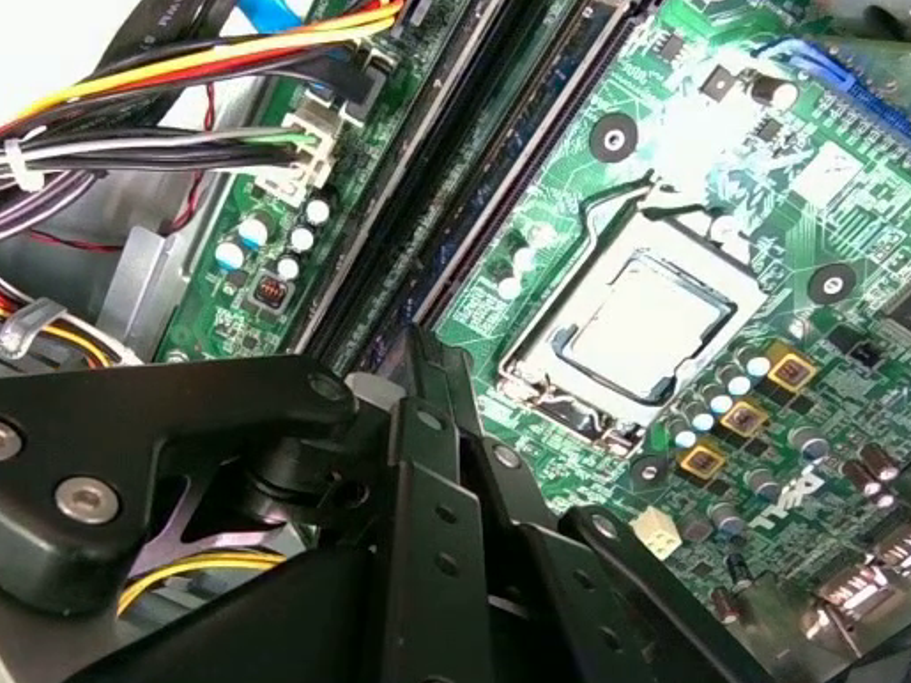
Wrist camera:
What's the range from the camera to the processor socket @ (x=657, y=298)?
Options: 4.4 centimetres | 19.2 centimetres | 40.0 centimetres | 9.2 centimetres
19.2 centimetres
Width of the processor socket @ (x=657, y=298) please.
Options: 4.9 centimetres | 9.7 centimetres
4.9 centimetres
